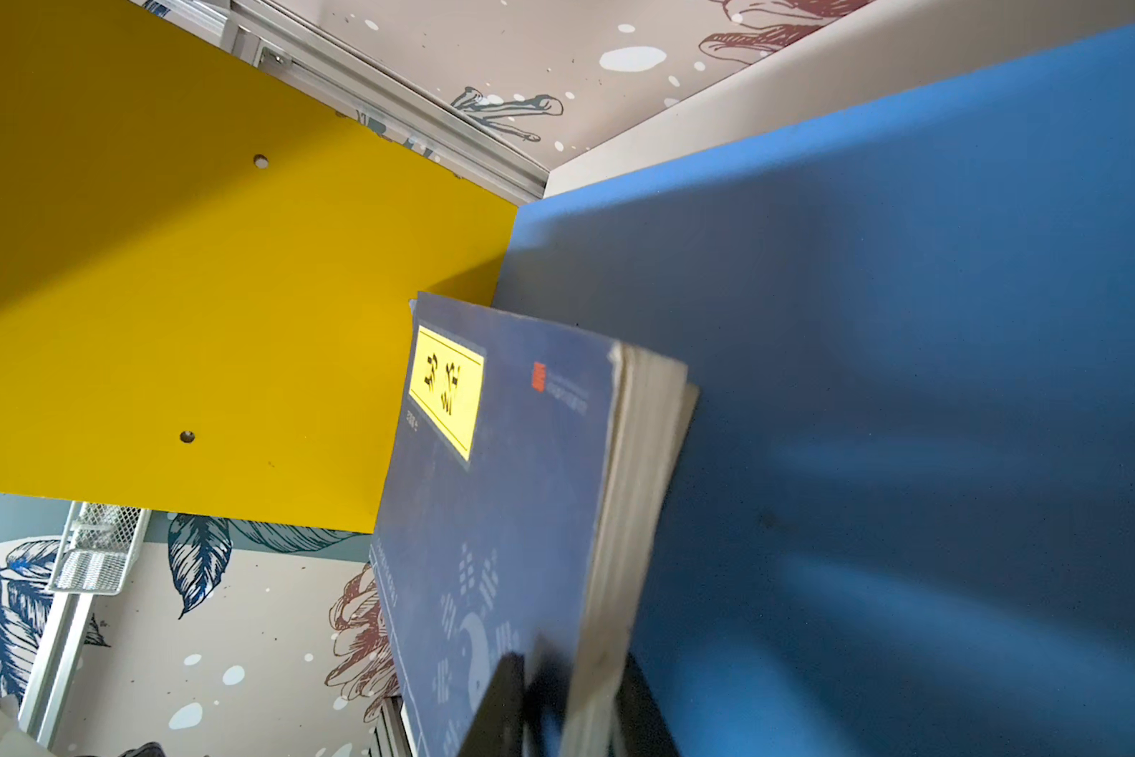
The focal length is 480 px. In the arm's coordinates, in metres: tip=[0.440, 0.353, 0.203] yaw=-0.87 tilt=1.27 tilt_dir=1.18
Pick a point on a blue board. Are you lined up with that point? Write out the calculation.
Blue board: pixel (959, 422)
Going straight down, the gripper lands at: (706, 679)
Offset right in the picture ≈ 0.067 m
Offset up in the picture ≈ 0.034 m
Picture right, in the arm's axes = (cos(yaw), sin(yaw)) = (cos(-0.87), sin(-0.87)) = (0.645, -0.764)
Picture up, in the arm's axes = (-sin(yaw), cos(yaw)) = (0.764, 0.645)
Move = offset right × picture right + offset up × picture up = 0.067 × (0.645, -0.764) + 0.034 × (0.764, 0.645) = (0.069, -0.029) m
Goal = tip + move = (0.440, 0.353) + (0.069, -0.029) = (0.509, 0.324) m
Length of the move = √(0.069² + (-0.029)²) = 0.075 m
Lined up (within 0.02 m)? 0.075 ≥ 0.02, so no
